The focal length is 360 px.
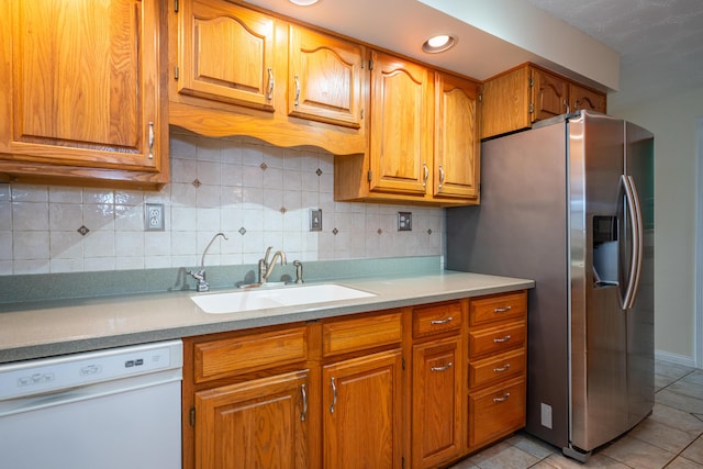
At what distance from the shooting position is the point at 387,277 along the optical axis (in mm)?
2129

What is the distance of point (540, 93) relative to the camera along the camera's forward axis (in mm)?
2062

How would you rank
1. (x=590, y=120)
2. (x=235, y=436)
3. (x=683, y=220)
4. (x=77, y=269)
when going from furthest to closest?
(x=683, y=220) → (x=590, y=120) → (x=77, y=269) → (x=235, y=436)

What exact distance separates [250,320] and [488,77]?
1.99 metres

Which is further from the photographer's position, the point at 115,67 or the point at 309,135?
the point at 309,135

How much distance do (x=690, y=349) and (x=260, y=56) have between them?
13.0ft

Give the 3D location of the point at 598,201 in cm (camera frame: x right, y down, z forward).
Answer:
(123, -16, 178)

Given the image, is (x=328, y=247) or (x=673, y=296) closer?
(x=328, y=247)

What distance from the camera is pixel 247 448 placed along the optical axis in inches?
45.9

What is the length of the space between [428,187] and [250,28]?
1.18 m

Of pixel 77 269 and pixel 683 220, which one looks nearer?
pixel 77 269

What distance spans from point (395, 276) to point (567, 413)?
1.11 m

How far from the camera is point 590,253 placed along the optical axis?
175 centimetres

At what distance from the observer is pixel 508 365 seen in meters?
1.90

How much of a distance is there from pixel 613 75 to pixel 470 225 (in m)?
1.33

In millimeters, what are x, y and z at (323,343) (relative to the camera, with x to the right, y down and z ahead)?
(-104, 402, 1319)

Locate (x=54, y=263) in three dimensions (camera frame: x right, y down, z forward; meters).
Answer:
(-1.16, 0.11, 1.39)

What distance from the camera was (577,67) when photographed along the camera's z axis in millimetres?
2098

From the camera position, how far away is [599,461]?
1.79m

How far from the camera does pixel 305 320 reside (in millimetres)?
1268

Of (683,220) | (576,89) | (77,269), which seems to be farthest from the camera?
(683,220)

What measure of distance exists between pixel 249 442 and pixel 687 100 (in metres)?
4.04

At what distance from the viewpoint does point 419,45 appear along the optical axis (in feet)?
5.96
